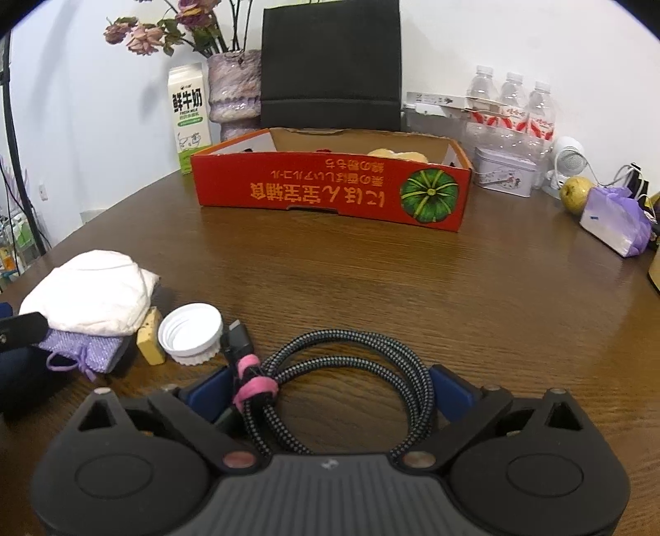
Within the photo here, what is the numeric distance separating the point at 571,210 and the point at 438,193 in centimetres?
31.2

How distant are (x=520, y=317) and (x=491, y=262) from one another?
79mm

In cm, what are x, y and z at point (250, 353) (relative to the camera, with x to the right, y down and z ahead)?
(-3.7, 2.6, 13.8)

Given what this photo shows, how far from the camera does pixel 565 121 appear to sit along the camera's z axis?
40.9 centimetres

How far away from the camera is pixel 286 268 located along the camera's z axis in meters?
0.248

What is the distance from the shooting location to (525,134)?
429mm

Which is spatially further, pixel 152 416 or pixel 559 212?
pixel 559 212

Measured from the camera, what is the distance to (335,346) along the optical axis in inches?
6.98

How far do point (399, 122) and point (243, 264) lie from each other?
1.228 feet

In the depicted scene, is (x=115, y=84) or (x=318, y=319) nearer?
(x=318, y=319)

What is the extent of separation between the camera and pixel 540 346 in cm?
17.3

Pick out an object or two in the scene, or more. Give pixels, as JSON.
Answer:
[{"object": "braided cable coil", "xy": [351, 384]}]

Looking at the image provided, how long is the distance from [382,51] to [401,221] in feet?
1.053

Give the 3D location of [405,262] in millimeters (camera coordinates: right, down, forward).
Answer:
(64, -30, 254)

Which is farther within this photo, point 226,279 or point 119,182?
point 119,182

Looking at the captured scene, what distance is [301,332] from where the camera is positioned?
0.190 meters

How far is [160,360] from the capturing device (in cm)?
16.2

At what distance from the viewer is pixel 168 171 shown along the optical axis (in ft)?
2.430
